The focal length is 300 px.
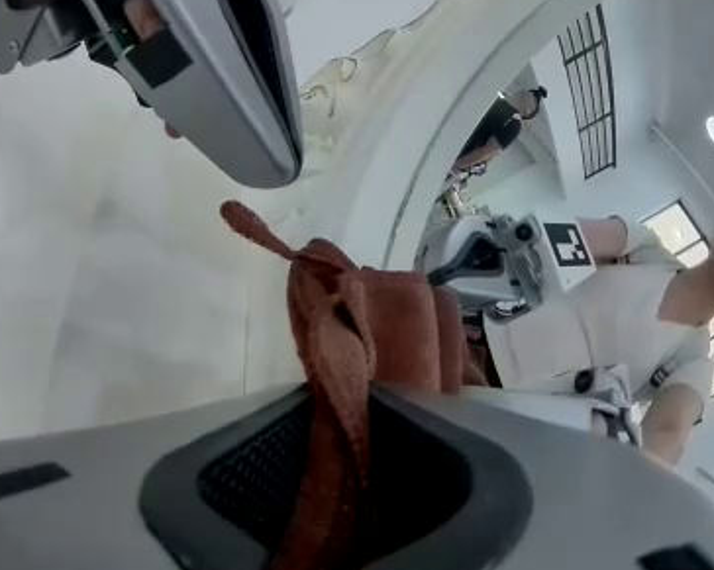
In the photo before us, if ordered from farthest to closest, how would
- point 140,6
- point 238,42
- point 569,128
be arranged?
point 569,128
point 238,42
point 140,6

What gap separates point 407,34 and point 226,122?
0.189 m

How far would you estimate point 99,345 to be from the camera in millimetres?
136

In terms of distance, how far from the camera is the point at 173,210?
7.93 inches

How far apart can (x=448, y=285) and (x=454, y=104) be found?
0.138m

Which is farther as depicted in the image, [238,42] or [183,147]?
[183,147]

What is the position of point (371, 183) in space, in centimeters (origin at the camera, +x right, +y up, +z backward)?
(0.9, 5.9, -16.3)

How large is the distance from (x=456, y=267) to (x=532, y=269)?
0.296ft

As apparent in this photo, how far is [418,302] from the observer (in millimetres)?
126

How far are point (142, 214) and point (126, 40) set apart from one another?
154 millimetres

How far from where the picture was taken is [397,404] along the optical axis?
94mm

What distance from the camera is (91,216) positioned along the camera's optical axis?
15.0cm

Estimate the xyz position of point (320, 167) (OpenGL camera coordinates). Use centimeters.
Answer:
(-2.7, 8.7, -20.6)

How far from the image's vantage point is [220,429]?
0.072 meters

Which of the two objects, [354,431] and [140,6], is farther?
[354,431]

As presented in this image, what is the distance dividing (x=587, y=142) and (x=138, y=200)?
252.55 inches

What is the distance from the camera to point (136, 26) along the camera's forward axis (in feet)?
0.169

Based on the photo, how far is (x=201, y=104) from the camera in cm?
7.4

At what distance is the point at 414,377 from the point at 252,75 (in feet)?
0.424

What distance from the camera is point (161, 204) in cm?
19.4

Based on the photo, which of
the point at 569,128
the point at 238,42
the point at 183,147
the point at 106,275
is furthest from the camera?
the point at 569,128

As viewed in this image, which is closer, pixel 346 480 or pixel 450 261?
pixel 346 480

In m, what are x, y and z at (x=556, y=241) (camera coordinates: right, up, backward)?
(0.199, 0.037, -0.263)
